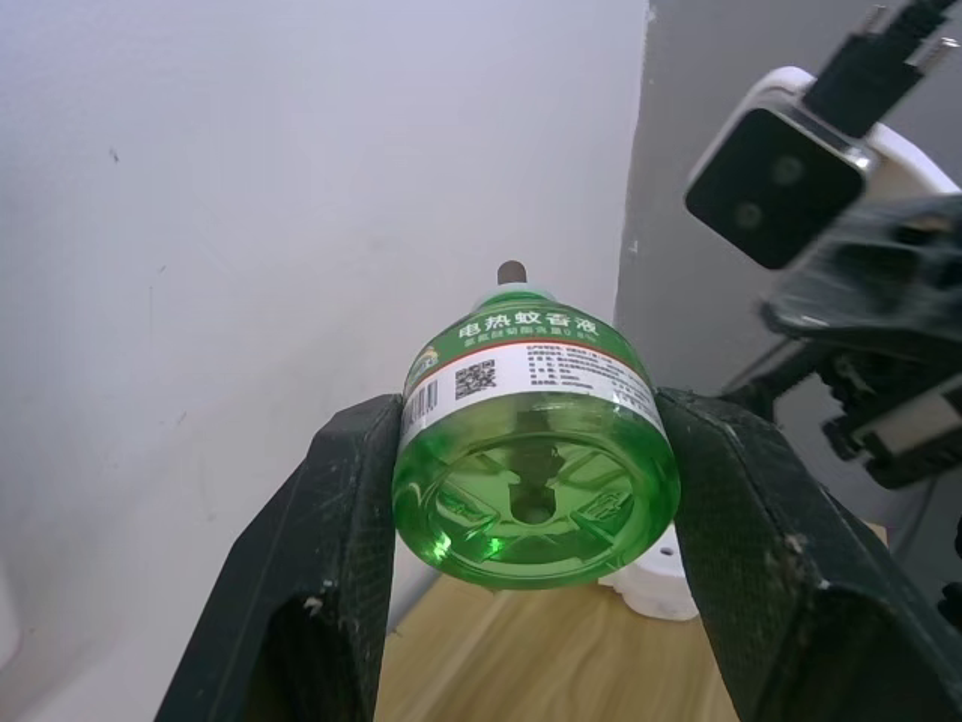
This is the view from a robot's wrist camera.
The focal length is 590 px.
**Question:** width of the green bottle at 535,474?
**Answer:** Width-wise, the green bottle at 535,474 comes in at 1.8 inches.

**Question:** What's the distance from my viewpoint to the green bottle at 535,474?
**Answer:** The distance from the camera to the green bottle at 535,474 is 3.3 inches.

